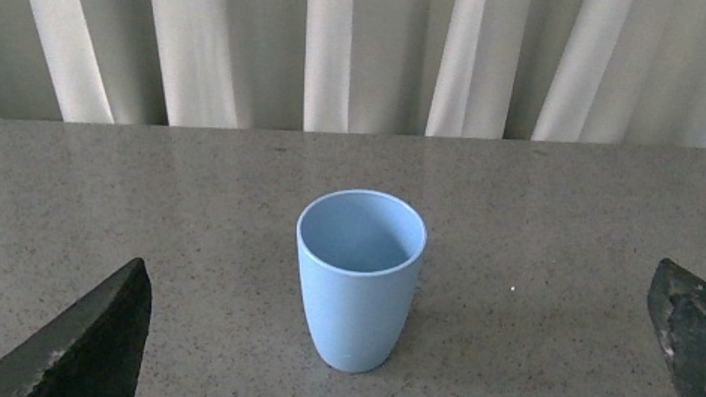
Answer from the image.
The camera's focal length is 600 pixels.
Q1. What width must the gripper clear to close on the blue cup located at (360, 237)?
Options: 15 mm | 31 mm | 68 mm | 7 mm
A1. 68 mm

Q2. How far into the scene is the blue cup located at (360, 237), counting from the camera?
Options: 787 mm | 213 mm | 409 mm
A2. 409 mm

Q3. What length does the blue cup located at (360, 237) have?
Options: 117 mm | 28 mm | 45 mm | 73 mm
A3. 117 mm

